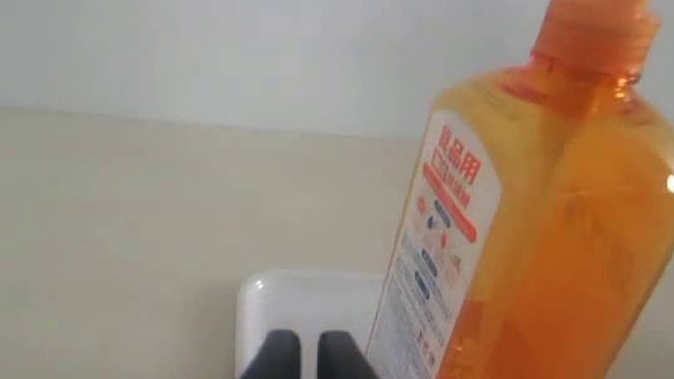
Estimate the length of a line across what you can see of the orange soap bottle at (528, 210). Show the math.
Actual size ≈ 9.4 cm
Edges: (420, 151), (658, 282)
Size in pixels = √((658 − 420)² + (282 − 151)²) = 272 px
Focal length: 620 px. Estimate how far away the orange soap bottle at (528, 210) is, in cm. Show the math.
Depth = focal length × actual size ÷ size in pixels = 620 × 9.4 ÷ 272 = 21.4 cm
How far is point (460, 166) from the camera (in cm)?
22.1
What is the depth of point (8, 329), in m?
0.383
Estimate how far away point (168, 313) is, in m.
0.412
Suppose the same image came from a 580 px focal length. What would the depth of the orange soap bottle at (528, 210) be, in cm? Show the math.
Depth = focal length × actual size ÷ size in pixels = 580 × 9.4 ÷ 272 = 20.0 cm
